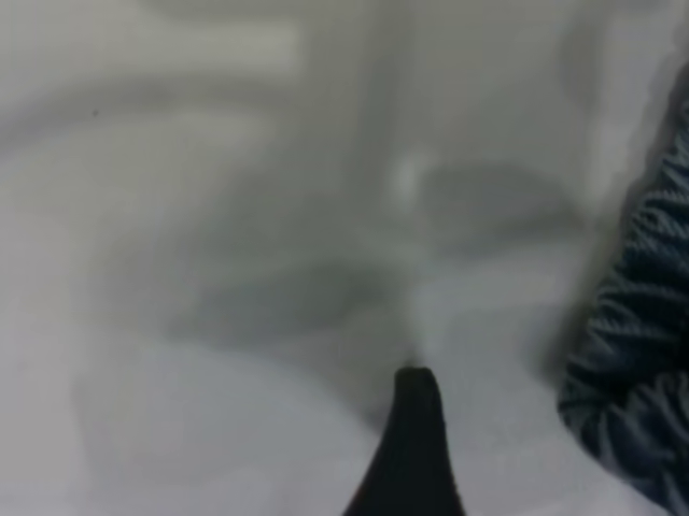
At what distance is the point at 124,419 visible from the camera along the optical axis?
11.9cm

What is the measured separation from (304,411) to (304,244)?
1.25 inches

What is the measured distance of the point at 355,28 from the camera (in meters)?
0.11

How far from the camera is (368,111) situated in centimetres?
10.9

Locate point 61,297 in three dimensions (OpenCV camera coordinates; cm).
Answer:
(-4.9, 0.5, 11.1)

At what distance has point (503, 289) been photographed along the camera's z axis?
0.396 ft

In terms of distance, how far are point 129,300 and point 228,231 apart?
21 mm

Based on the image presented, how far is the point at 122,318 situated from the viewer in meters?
0.11

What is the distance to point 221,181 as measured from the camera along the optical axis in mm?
110

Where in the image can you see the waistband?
(634,356)

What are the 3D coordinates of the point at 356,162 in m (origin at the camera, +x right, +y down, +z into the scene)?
(0.001, -0.017, 0.111)

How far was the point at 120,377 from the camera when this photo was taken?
0.12m

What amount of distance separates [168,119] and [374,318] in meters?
0.05

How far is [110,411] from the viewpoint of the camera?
0.12 metres
